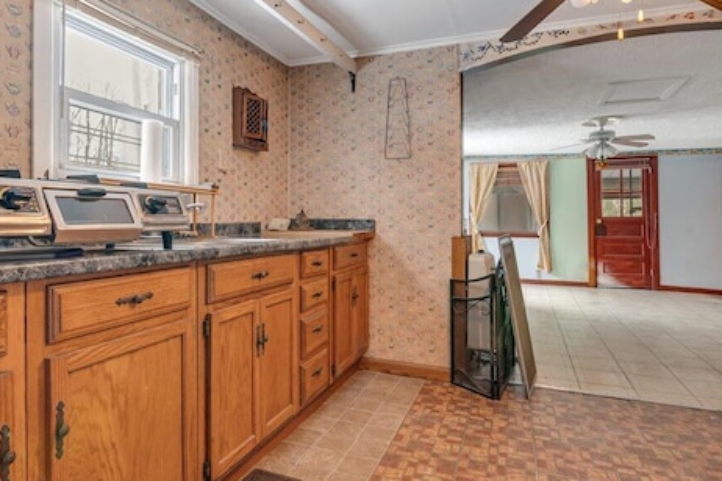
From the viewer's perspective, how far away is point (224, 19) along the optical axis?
2539 millimetres

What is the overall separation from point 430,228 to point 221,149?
1493 mm

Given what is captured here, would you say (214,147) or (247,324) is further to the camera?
(214,147)

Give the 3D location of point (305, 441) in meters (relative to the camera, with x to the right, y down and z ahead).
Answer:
(-0.28, 0.98, 2.24)

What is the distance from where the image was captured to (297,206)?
3391 millimetres

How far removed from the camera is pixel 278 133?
326cm

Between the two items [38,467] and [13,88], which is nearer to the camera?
[38,467]

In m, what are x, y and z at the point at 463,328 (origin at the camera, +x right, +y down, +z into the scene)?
(0.68, 0.58, 3.02)

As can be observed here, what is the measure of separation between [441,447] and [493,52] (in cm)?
239

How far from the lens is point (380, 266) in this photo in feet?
10.6

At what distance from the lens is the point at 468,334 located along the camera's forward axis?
3.14 meters

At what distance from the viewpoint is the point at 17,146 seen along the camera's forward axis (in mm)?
1528

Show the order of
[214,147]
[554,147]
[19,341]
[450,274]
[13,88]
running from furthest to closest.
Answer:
[554,147], [450,274], [214,147], [13,88], [19,341]

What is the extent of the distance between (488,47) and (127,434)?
287cm

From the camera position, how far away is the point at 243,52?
2.78m

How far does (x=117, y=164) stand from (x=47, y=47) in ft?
1.95

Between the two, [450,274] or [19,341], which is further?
[450,274]

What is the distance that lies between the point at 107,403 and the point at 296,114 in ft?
8.51

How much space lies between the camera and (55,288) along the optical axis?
1.04 meters

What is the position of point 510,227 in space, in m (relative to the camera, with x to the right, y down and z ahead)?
(2.62, -0.26, 7.87)

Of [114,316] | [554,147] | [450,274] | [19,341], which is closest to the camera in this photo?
[19,341]

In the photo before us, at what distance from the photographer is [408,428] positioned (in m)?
2.40

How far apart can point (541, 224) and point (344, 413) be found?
19.5 feet
